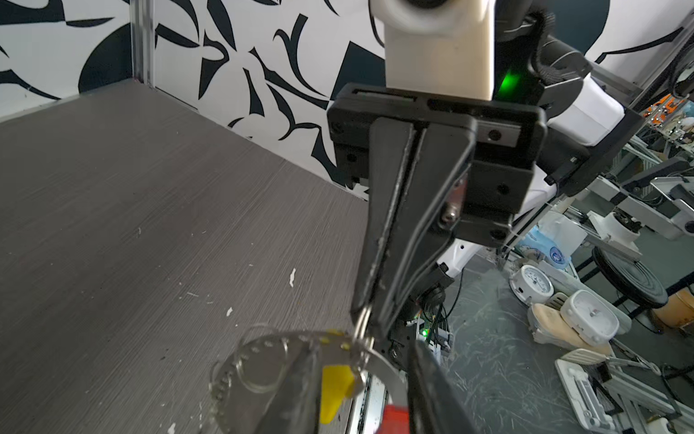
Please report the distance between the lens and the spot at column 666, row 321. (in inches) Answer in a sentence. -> Measured from the camera, the spot at column 666, row 321 is 93.4 inches away.
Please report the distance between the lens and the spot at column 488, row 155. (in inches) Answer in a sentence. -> Measured from the camera, the spot at column 488, row 155 is 5.6 inches away.
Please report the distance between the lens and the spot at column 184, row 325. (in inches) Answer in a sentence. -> Measured from the camera, the spot at column 184, row 325 is 17.1 inches away.
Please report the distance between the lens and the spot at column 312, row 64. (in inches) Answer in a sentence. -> Measured from the camera, the spot at column 312, row 64 is 26.5 inches away.
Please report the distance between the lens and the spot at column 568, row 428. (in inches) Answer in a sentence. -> Measured from the camera, the spot at column 568, row 428 is 20.9 inches away.
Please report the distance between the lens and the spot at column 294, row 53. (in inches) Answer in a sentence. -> Measured from the camera, the spot at column 294, row 53 is 26.3 inches away.
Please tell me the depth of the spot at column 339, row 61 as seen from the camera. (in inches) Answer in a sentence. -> Relative to the camera, the spot at column 339, row 61 sits at a depth of 25.7 inches.
